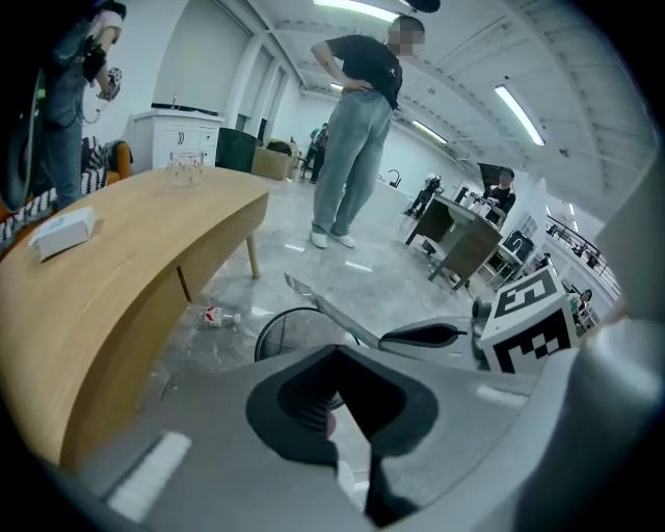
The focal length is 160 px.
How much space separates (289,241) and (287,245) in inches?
2.43

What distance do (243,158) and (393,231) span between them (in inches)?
103.37

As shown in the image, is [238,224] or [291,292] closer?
[238,224]

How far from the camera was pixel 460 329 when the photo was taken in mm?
137

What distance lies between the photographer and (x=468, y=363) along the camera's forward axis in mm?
94

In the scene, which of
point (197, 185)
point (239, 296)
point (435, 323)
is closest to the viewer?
point (435, 323)

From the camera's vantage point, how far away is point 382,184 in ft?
6.185

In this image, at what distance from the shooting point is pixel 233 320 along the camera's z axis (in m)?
0.518

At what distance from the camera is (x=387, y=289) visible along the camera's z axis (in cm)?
104.4

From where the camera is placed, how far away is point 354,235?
156.9cm

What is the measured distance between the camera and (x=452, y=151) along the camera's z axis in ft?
11.587

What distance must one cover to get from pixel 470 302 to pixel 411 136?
15.356 ft

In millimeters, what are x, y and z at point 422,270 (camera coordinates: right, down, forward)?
(926, 31, 1529)

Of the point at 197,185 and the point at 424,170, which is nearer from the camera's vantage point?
the point at 197,185

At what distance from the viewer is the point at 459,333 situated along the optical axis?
137 mm

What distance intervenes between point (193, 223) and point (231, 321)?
44.7cm

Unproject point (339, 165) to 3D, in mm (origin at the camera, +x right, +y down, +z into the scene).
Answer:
(28, -596, 820)
